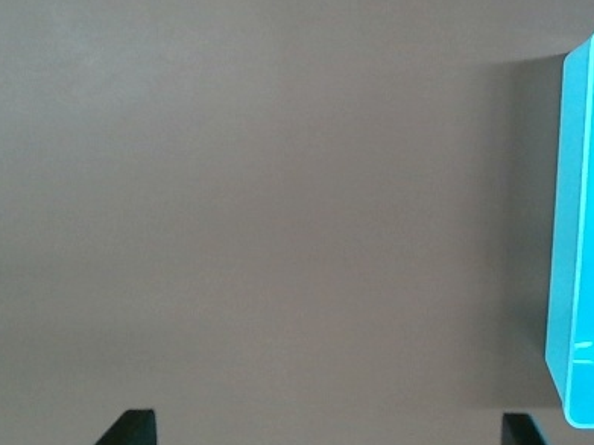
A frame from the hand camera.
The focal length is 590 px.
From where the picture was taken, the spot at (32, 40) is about 58 centimetres away.
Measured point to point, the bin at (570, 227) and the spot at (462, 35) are 20 centimetres apart.
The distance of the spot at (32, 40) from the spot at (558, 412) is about 62 centimetres.
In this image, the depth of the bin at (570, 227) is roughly 47 centimetres.
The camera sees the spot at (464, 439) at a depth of 58 centimetres.
